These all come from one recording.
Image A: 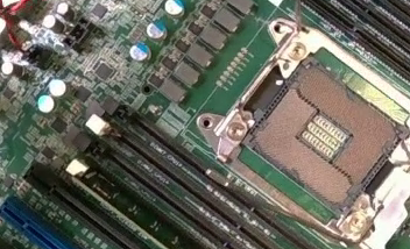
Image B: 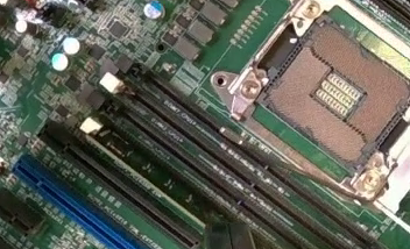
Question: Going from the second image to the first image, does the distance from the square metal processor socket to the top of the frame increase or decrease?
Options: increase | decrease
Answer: increase

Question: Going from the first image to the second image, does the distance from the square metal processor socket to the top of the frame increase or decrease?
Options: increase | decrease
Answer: decrease

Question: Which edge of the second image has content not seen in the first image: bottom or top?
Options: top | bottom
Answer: bottom

